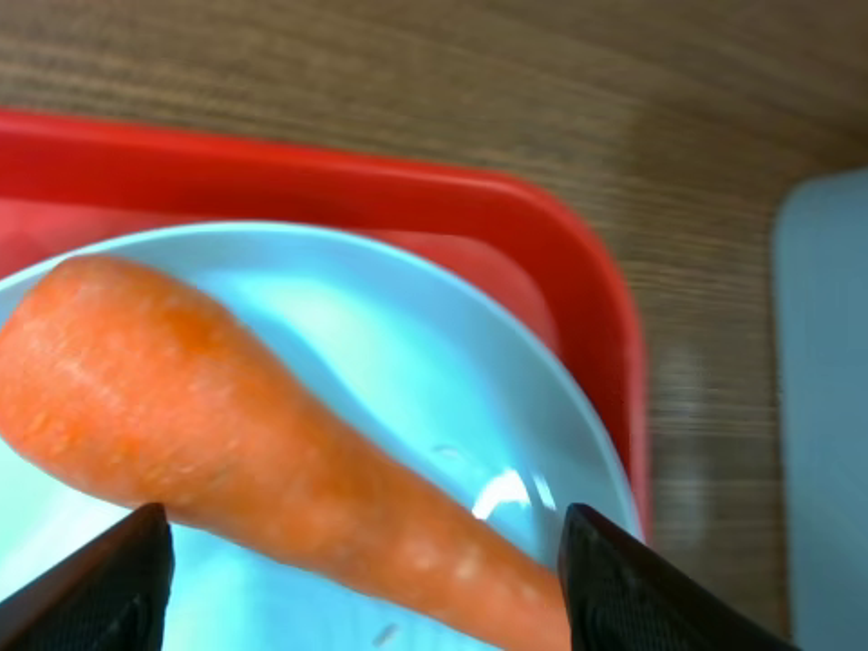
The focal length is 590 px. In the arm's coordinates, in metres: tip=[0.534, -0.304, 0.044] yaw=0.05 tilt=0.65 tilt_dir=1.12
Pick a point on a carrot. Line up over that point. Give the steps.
Carrot: pixel (136, 391)
Going straight down, the gripper lands at: (349, 523)
Error right in the picture: about -0.036 m
Error up in the picture: about 0.023 m
Picture right, in the arm's axes = (cos(yaw), sin(yaw)) = (cos(0.05), sin(0.05)) = (0.999, 0.050)
Picture up, in the arm's axes = (-sin(yaw), cos(yaw)) = (-0.050, 0.999)
Move = error right * picture right + error up * picture up = -0.036 * (0.999, 0.050) + 0.023 * (-0.050, 0.999) = (-0.037, 0.021) m
New position = tip + move = (0.534, -0.304) + (-0.037, 0.021) = (0.497, -0.283) m
Distance to move = sqrt((-0.037)^2 + 0.021^2) = 0.043 m
Lined up before moving (within 0.02 m)? 0.043 >= 0.02, so no
